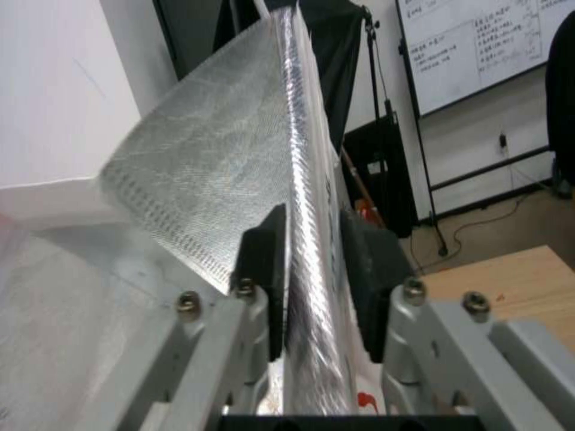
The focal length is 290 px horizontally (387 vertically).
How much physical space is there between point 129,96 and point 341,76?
2.561 ft

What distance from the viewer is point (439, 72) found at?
6.911ft

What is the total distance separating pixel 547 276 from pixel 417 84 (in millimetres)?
1873

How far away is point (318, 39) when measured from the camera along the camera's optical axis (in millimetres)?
1180

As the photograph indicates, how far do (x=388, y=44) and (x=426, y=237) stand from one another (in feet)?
4.006

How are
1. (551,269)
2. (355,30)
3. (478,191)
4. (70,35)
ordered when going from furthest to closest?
(478,191)
(355,30)
(70,35)
(551,269)

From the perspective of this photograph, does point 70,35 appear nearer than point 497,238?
Yes

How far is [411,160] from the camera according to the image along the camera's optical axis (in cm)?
250.1

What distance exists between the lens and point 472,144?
243.3 centimetres

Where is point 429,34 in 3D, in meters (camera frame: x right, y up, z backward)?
(0.993, 0.967, -2.061)

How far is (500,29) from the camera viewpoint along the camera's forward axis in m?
1.963

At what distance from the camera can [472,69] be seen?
2.059m

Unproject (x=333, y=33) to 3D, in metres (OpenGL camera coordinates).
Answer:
(0.180, 0.557, -1.188)

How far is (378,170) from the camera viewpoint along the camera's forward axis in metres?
2.605

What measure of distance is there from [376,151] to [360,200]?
0.372 meters

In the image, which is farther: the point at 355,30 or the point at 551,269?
the point at 355,30

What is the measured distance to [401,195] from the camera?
259.0cm

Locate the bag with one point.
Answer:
(209, 179)
